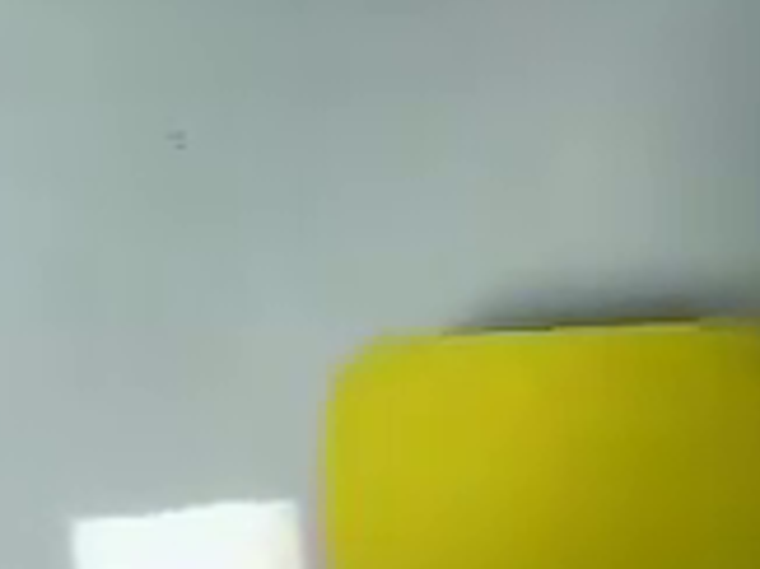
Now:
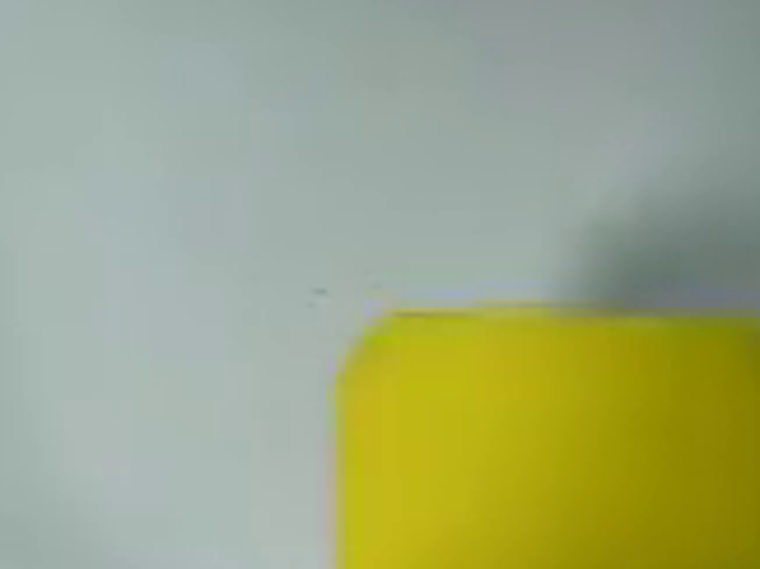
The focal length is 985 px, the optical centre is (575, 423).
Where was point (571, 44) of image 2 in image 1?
out of view
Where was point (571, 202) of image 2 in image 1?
[550, 144]
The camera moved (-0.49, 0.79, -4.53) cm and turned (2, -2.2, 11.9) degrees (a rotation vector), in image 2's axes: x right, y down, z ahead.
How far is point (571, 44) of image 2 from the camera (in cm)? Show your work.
In image 1: out of view, so can't triangulate
Estimated depth ≈ 17.5 cm
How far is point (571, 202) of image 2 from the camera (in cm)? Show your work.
In image 1: (550, 144)
Lens distortion: too large to triangulate
Estimated depth ≈ 17.5 cm
